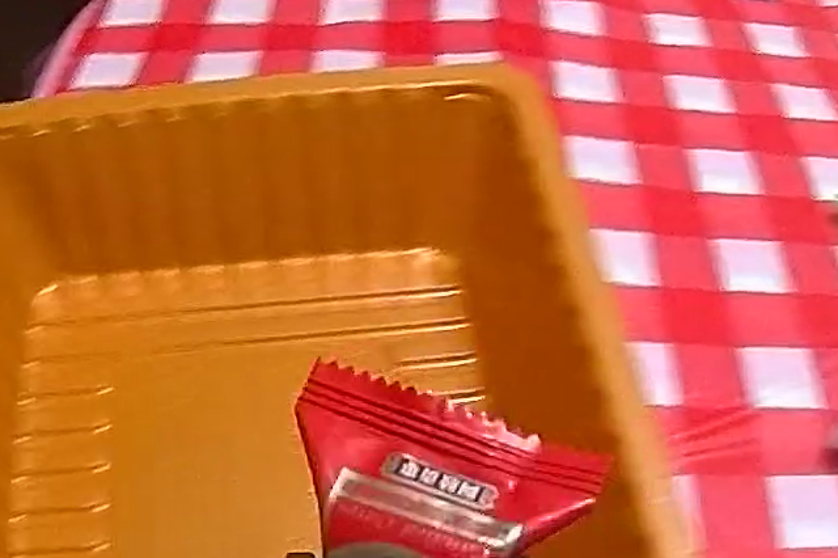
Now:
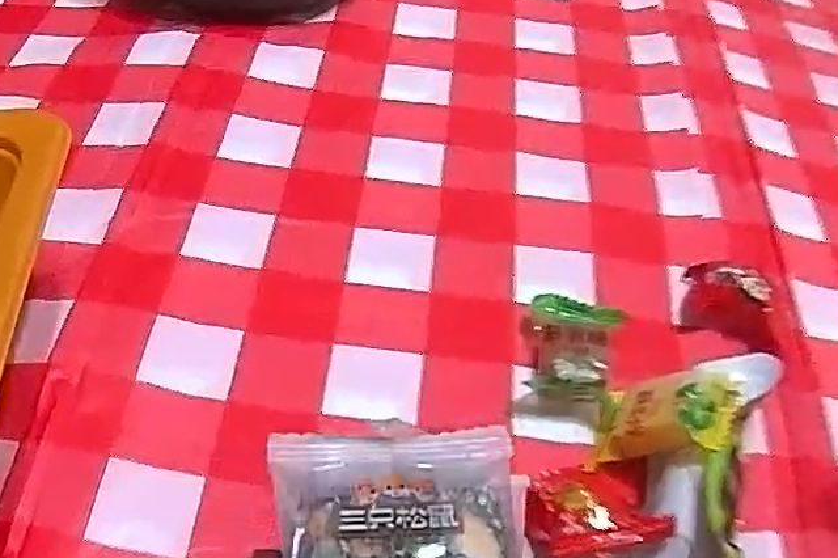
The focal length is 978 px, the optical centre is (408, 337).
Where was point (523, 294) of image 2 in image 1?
[824, 193]
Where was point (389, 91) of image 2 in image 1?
[660, 36]
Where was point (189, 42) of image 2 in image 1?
out of view
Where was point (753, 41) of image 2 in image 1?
out of view
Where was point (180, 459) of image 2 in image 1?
[644, 332]
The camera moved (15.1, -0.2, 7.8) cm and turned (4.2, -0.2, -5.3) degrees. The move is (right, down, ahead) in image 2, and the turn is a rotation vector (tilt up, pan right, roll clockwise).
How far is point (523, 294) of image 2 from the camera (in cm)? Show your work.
Match in image 1: (824, 193)
Lens distortion: too large to triangulate
Depth by eye ≈ 32.9 cm
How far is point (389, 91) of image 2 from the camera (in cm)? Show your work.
Match in image 1: (660, 36)
Lens distortion: too large to triangulate
Depth by eye ≈ 40.5 cm
